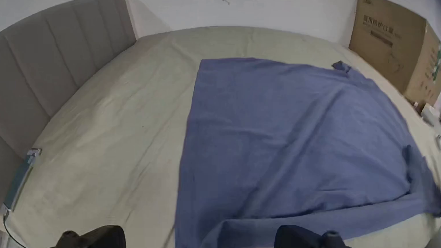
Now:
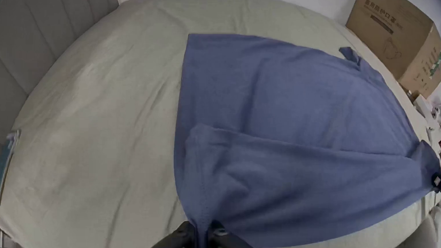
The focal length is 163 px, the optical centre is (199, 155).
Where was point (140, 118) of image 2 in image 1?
[154, 145]
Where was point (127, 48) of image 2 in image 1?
[143, 82]
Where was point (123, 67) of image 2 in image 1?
[139, 99]
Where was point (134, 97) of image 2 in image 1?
[149, 126]
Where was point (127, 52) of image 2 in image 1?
[143, 85]
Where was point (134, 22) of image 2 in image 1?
[150, 58]
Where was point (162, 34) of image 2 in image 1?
[176, 68]
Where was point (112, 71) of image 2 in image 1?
[129, 102]
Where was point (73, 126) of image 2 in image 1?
[91, 150]
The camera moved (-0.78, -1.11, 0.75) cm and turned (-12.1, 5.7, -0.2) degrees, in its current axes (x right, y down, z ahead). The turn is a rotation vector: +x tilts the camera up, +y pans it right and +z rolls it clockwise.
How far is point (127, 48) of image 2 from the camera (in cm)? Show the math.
Match in image 1: (143, 82)
Lens distortion: too large to triangulate
Estimated depth ≈ 28.5 cm
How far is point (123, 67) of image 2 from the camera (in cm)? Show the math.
Match in image 1: (139, 99)
Lens distortion: too large to triangulate
Estimated depth ≈ 25.1 cm
